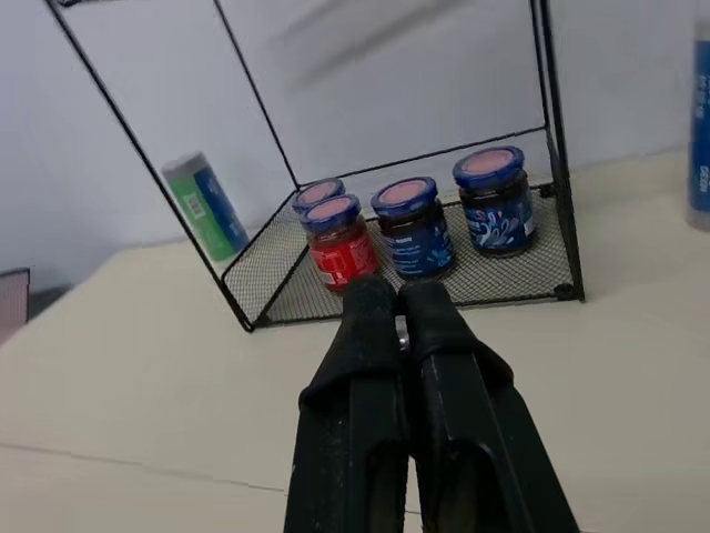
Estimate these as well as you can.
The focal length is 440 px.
> What depth would a depth sensor at the camera report for point <320, 96>? Use a full sentence.
In this image, the depth of point <320, 96> is roughly 0.517m.
> At what distance from the camera does point <354, 348> appear? Use a full sentence.
The camera sees point <354, 348> at a depth of 0.069m.
> how far away is point <125, 494> from the camera in this shot
Use a full sentence.
Relative to the camera, point <125, 494> sits at a depth of 0.307m.
> From this vantage point, how far off is point <344, 84>? Use a full sentence.
Along the camera's viewing axis, point <344, 84> is 0.501m out.
